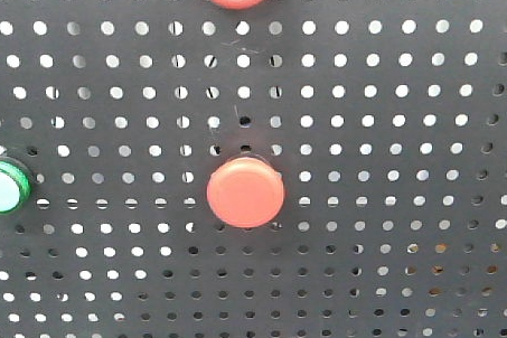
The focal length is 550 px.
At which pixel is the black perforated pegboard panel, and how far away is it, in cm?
(441, 105), 28.0 cm
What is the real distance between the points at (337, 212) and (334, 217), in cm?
0.4
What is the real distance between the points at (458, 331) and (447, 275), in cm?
4.6
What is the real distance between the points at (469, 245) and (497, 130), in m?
0.071
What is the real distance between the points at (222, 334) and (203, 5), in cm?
19.7
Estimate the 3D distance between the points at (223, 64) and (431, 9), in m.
0.102
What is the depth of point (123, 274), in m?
0.321
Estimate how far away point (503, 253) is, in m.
0.322
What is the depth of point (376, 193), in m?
0.299
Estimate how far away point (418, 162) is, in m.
0.293
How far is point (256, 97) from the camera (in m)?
0.277
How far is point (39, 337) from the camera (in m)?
0.344
